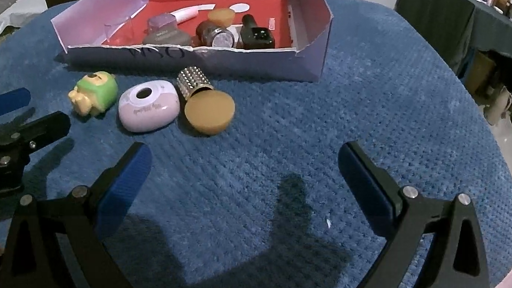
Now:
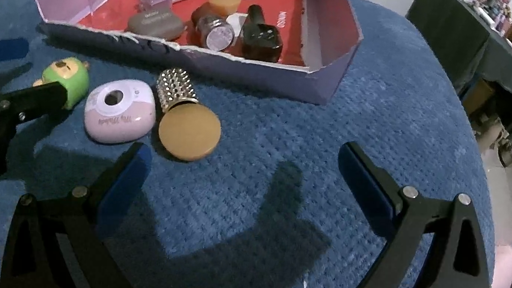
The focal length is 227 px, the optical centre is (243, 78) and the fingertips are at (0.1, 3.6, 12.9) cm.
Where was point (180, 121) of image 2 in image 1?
[201, 104]
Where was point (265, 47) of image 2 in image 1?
[260, 43]
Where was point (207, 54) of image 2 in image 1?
[215, 50]
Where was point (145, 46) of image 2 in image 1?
[163, 53]
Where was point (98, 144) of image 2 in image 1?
[132, 134]
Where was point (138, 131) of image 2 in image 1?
[168, 116]
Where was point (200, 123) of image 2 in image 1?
[217, 102]
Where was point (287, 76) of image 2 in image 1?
[281, 60]
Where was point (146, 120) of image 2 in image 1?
[173, 106]
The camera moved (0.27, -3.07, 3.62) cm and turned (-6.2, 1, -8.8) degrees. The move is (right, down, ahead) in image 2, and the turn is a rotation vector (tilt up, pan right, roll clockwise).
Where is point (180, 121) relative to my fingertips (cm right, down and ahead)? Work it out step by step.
Same point in image 1: (201, 104)
Lens distortion: small
Without the rotation = (201, 104) rotated by (6.2, -1, 8.8) degrees = (196, 72)
Disparity in y = 72 − 121 = -49 px
Pixels from centre = 72 − 78 = -6 px
Depth = (focal length × move down − pixels from centre × move ahead) / disparity = (227 × (-3.07) − (-6) × 3.62) / (-49) = (-696.89 − (-21.72)) / (-49) = -675.17 / (-49) = 13.8 cm
Right of the camera ≈ -4.0 cm
Down from the camera ≈ 2.7 cm
From the fingertips = (right, down, depth) − fingertips = (-4.0, 2.7, 13.8) − (0.1, 3.6, 12.9) = (-4.1, -0.9, 0.9) cm
Between the fingers? maybe
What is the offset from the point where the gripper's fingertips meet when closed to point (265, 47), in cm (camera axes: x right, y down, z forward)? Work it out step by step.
Same point in image 1: (260, 43)
Lens distortion: small
Without the rotation = (260, 43) rotated by (6.2, -1, 8.8) degrees = (264, 20)
Disparity in y = 20 − 47 = -27 px
Pixels from centre = 20 − 78 = -58 px
Depth = (focal length × move down − pixels from centre × move ahead) / disparity = (227 × (-3.07) − (-58) × 3.62) / (-27) = (-696.89 − (-209.96)) / (-27) = -486.93 / (-27) = 18.0 cm
Right of the camera = (x − centre x) × depth / focal length = (265 − 243) × 18.0 / 227 = 1.7 cm
Down from the camera = (y − centre y) × depth / focal length = (47 − 78) × 18.0 / 227 = -2.5 cm
From the fingertips = (right, down, depth) − fingertips = (1.7, -2.5, 18.0) − (0.1, 3.6, 12.9) = (1.6, -6.1, 5.1) cm
Between the fingers? no
